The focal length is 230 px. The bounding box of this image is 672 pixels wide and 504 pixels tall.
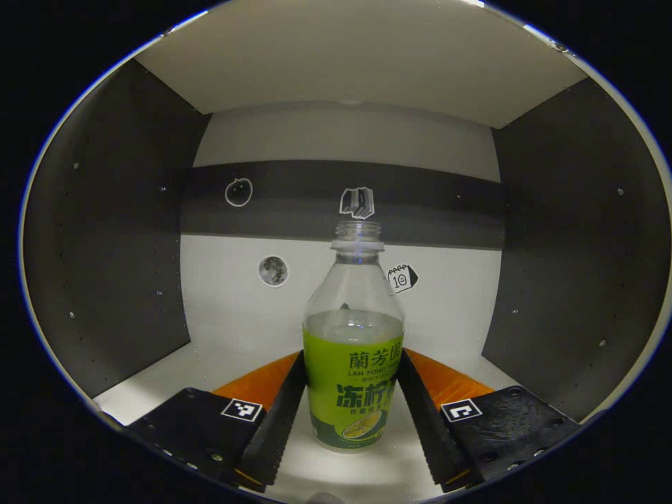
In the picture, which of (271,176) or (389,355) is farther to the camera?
(271,176)

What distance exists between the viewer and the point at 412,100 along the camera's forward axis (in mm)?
242

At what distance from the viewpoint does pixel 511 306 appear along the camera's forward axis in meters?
0.242

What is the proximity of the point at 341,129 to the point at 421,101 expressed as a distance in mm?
131

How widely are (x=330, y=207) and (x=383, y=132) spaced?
14.7 centimetres

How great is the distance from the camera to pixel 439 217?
0.924ft

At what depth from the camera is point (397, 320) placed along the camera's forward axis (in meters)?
0.112

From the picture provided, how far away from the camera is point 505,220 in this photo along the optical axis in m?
0.271

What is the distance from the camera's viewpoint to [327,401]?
107 mm

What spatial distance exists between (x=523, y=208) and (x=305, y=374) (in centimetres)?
33.4

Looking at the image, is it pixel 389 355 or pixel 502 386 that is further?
pixel 502 386

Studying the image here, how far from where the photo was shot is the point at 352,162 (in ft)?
0.909

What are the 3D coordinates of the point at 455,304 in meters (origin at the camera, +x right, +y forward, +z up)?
(0.173, 0.290, -0.087)

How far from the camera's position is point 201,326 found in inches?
11.55

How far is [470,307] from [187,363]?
0.439m

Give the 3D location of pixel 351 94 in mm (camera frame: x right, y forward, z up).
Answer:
(14, 246, 255)

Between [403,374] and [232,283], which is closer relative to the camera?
[403,374]

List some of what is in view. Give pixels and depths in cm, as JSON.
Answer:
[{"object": "white shelf", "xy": [236, 335], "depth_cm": 29.4}, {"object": "green-label bottle", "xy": [352, 350], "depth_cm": 10.0}]
